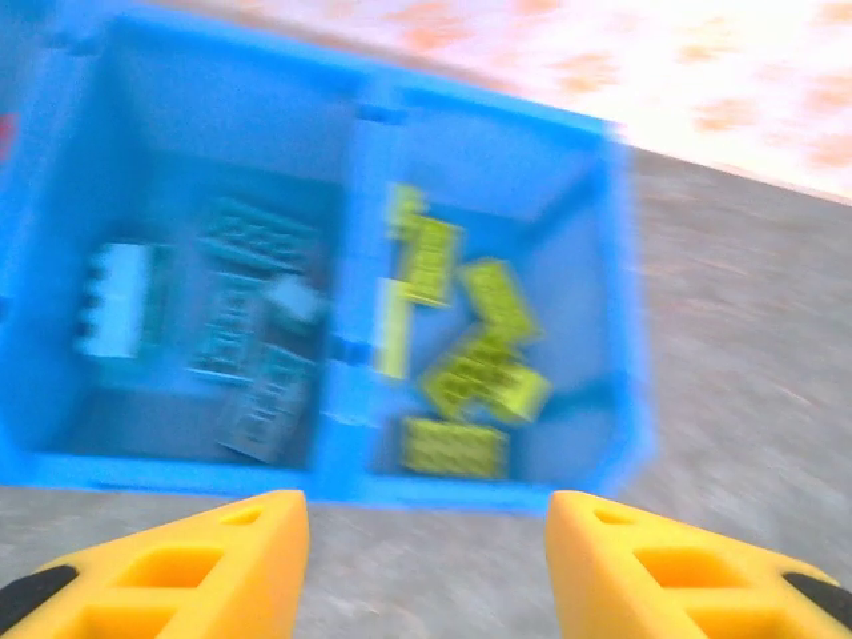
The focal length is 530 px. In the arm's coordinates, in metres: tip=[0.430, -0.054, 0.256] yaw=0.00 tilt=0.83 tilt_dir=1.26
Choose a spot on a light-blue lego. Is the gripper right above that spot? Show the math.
Light-blue lego: at (244, 233)
Spot straight below the gripper: (303, 504)
Error right in the image ~ -0.050 m
Error up in the image ~ 0.164 m
Image right, in the arm's axes = (cos(yaw), sin(yaw)) = (cos(0.00), sin(0.00)) = (1.000, 0.000)
Image up, in the arm's axes = (-sin(yaw), cos(yaw)) = (0.000, 1.000)
Move = error right * image right + error up * image up = -0.050 * (1.000, 0.000) + 0.164 * (0.000, 1.000) = (-0.050, 0.164) m
Target = tip + move = (0.430, -0.054) + (-0.050, 0.164) = (0.380, 0.110) m
Length of the move = sqrt((-0.050)**2 + 0.164**2) = 0.171 m
Lined up (within 0.02 m)? 0.171 >= 0.02, so no
